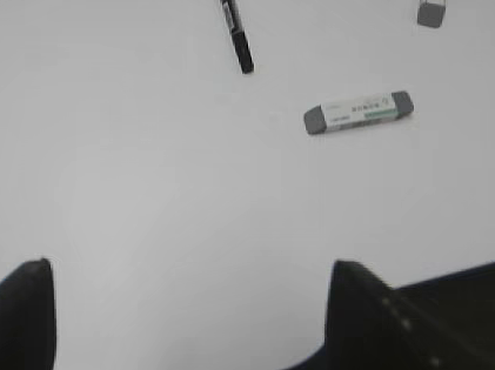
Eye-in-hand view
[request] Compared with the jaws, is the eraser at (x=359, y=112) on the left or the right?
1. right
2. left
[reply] 1
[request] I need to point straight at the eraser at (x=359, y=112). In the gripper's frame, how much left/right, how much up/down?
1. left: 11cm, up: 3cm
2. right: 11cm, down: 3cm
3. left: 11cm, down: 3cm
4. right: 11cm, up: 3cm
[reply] 2
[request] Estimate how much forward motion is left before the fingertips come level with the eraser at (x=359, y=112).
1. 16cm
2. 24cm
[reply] 2
